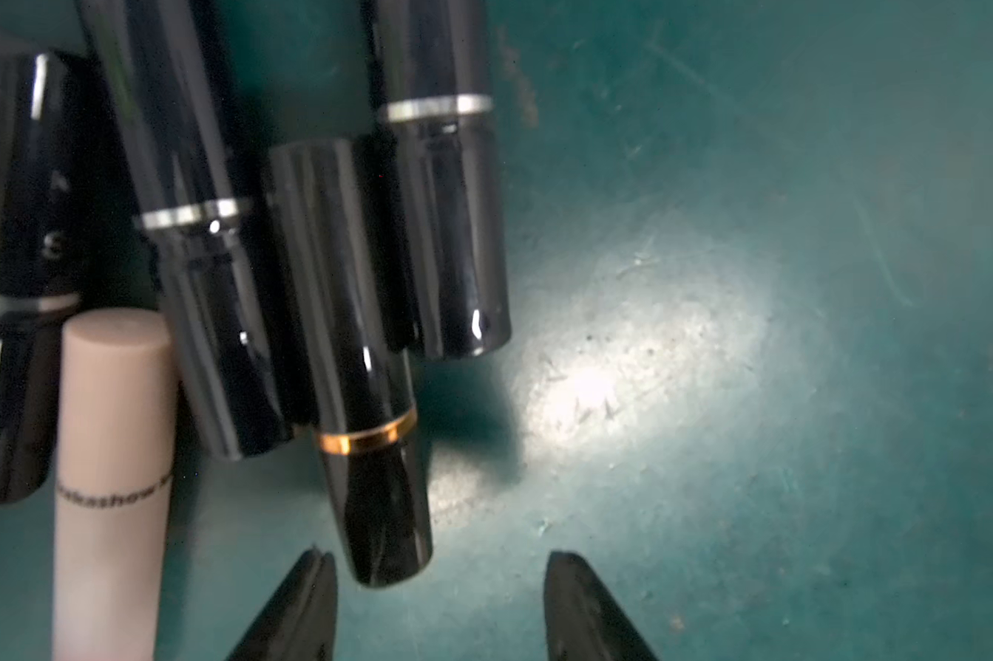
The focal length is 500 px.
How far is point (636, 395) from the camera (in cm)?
11.0
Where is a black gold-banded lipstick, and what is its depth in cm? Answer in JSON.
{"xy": [334, 233], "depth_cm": 8.3}
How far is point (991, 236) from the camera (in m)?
0.105
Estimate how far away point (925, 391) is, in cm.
11.4
